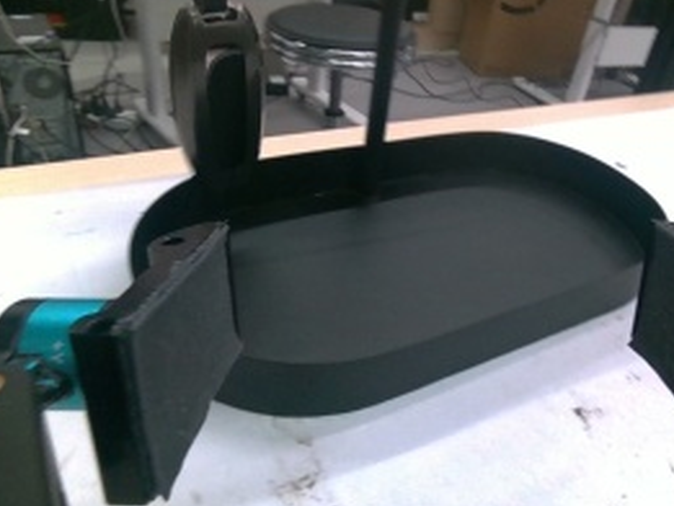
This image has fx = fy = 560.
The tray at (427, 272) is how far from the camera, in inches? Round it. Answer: 12 in.
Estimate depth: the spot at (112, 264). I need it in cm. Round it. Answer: Looks like 29 cm.
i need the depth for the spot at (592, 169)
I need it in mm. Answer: Around 361 mm.
